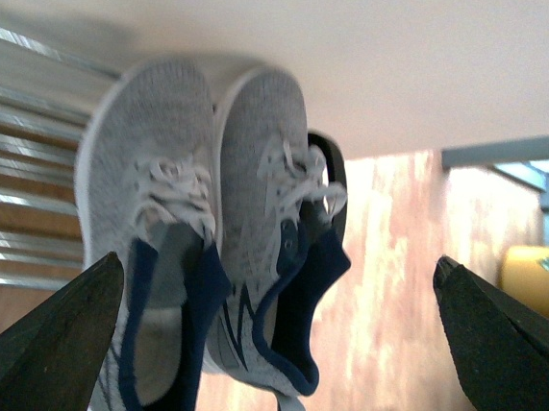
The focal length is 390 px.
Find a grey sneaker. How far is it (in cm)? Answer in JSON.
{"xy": [270, 173], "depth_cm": 28.4}
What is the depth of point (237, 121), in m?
0.303
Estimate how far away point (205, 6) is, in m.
0.263
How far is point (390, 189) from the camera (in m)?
1.231
